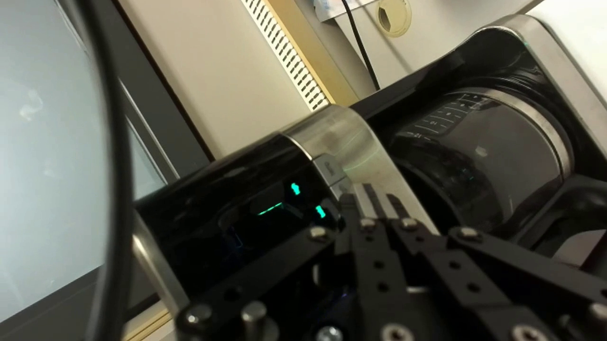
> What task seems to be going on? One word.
Reaching
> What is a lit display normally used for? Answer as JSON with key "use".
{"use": "showing information"}
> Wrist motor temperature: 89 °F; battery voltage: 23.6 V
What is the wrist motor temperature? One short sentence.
The wrist motor temperature is 89 °F.
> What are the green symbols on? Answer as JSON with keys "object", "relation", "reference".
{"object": "green symbols", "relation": "on", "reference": "glossy black panel"}
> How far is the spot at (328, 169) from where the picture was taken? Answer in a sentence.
I'd say 18.3cm.
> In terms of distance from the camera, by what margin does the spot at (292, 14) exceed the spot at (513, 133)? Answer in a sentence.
The spot at (292, 14) is 37.7cm farther back.
